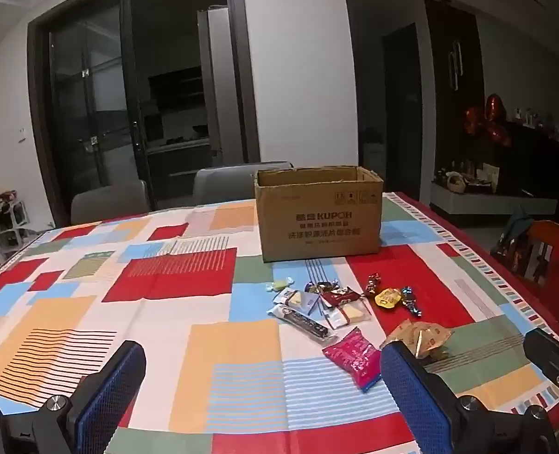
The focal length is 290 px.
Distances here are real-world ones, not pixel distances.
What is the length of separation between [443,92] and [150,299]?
9.553ft

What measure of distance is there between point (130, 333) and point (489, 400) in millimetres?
503

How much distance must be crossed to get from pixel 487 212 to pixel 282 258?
2.700 m

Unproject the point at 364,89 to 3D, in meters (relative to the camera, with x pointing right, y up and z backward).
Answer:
(1.171, 1.925, -3.500)

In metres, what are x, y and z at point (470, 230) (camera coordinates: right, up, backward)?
(1.875, 0.022, -2.356)

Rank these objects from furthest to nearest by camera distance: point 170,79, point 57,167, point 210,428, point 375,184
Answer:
point 170,79, point 57,167, point 375,184, point 210,428

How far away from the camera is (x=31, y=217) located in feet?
5.257

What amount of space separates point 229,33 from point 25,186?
1811mm

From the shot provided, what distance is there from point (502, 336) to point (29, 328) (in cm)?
82.1

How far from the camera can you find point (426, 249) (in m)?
0.565

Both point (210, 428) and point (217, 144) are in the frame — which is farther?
point (217, 144)

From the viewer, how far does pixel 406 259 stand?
1.749 feet

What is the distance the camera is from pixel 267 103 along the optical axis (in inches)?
60.46

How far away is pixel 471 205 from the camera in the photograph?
2.236 metres

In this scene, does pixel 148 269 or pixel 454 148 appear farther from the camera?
pixel 454 148

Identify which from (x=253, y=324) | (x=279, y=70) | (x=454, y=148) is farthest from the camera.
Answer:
(x=454, y=148)

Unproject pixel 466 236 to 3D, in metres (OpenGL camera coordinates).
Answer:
(0.471, -0.008, -0.610)

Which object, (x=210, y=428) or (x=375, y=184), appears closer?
(x=210, y=428)

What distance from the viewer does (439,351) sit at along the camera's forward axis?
11.85 inches

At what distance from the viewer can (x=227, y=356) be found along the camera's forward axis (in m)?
0.329

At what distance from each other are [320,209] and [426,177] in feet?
8.933

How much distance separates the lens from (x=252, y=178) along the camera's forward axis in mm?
1010

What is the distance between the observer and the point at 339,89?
152.6 cm
